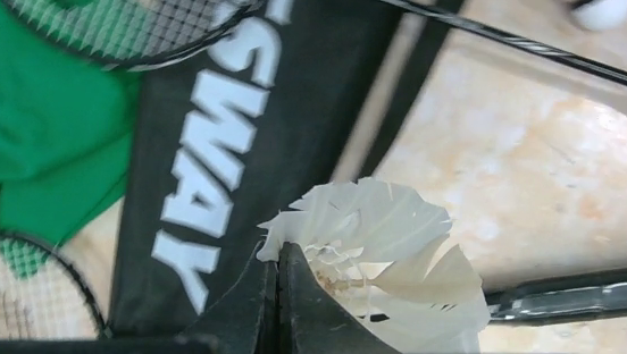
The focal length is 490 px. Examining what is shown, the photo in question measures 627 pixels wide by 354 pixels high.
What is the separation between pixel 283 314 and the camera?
0.298 ft

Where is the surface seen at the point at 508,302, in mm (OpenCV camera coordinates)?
(103, 67, 266)

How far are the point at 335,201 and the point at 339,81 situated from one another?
0.18 m

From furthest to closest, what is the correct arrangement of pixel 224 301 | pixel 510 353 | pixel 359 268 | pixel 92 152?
pixel 92 152 → pixel 510 353 → pixel 359 268 → pixel 224 301

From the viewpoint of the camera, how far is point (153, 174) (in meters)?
0.33

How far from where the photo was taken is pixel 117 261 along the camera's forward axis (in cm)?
33.6

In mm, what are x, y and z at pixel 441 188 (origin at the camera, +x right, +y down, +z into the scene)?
(76, 7, 302)

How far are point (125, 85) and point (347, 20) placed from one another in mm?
151

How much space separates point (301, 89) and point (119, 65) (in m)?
0.12

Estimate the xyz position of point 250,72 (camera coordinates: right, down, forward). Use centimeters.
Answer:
(-4.3, -7.0, 32.9)

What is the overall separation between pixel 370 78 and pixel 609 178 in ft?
0.48

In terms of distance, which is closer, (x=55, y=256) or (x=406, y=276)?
(x=406, y=276)

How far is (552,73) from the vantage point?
29.1 centimetres

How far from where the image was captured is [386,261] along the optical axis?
14.4cm

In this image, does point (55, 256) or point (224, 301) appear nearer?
point (224, 301)

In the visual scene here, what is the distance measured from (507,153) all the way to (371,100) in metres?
0.09

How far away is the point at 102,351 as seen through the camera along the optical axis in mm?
32

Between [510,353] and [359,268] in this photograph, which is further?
[510,353]

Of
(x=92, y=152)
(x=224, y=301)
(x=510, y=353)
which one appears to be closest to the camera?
(x=224, y=301)

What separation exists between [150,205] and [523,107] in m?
0.24

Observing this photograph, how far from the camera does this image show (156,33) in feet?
1.05

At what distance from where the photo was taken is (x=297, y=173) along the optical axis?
31.6 centimetres

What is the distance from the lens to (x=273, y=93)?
32.5 cm
